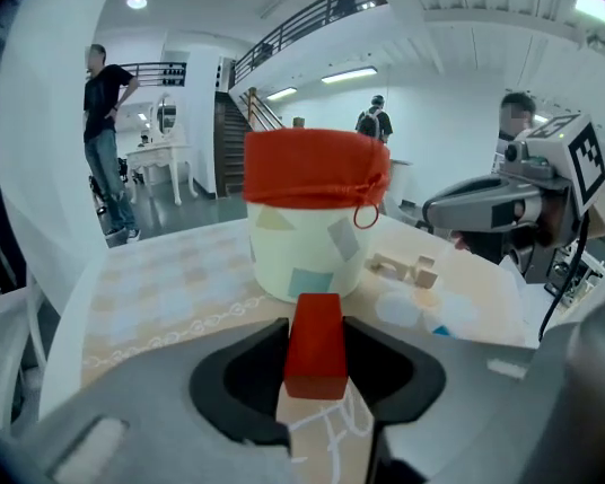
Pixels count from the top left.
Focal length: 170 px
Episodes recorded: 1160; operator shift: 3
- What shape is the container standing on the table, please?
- The container is roughly cylindrical.
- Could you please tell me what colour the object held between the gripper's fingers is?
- It is red.
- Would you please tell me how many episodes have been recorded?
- 1160 episodes have been recorded.
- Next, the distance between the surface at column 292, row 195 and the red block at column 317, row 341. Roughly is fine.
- 4 in
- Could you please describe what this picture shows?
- A gripper holds a small red block over a table with a patterned cloth, in front of a pale container with a red fabric rim, while another gripper device is at the right and people stand in the bright room behind.
